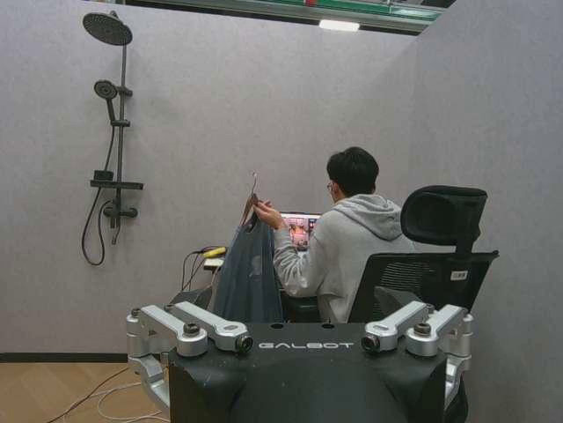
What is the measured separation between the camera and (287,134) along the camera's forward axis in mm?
2007

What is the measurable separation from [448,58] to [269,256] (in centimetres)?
157.6

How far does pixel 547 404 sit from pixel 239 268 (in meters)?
1.25

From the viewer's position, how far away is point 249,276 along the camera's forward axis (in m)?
1.19

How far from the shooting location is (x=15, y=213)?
5.956 ft

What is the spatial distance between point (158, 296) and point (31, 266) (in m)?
0.79

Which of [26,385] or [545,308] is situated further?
[26,385]

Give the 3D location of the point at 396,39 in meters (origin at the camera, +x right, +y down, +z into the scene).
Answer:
(0.792, -1.183, 2.069)

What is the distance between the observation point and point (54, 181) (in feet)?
6.03

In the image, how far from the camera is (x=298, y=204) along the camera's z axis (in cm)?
202.8

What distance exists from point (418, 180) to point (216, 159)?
4.295 feet

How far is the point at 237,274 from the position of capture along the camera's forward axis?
1147 mm

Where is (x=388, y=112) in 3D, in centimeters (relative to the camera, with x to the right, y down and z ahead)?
(74.1, -68.3, 209.0)

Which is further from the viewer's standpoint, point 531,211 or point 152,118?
point 152,118

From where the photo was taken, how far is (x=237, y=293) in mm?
1143

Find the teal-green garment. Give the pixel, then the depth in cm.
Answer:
(247,274), 117.7 cm

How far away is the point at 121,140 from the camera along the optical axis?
1.84 metres
